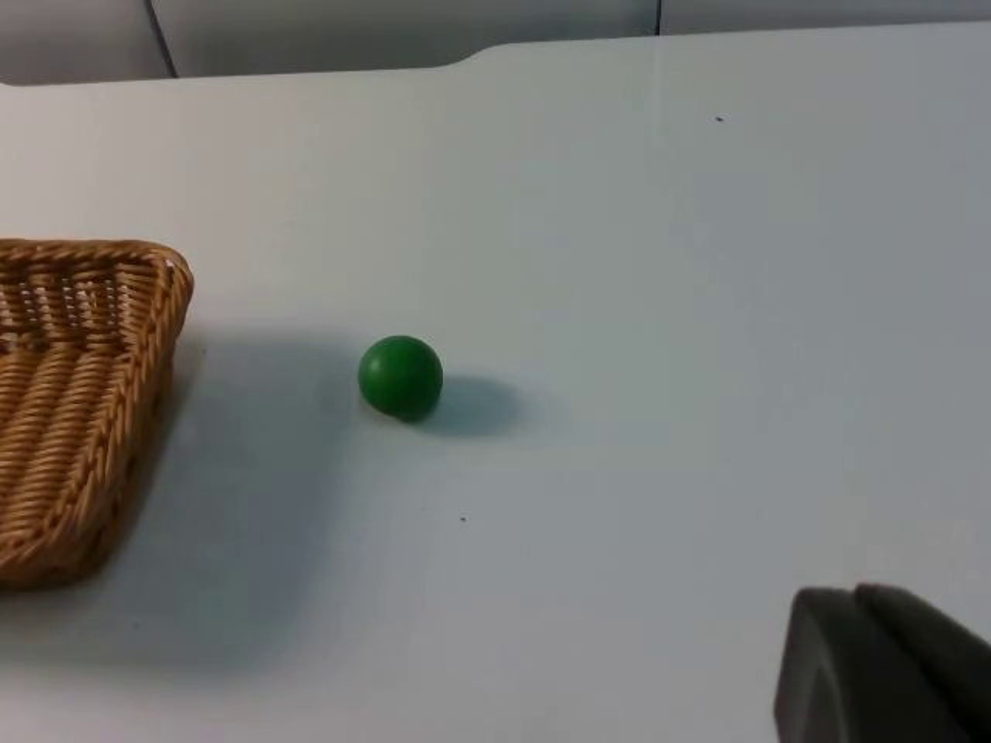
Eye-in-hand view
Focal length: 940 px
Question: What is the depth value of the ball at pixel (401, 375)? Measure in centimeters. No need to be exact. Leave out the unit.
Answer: 48

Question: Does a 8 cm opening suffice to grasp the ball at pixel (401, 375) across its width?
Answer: Yes.

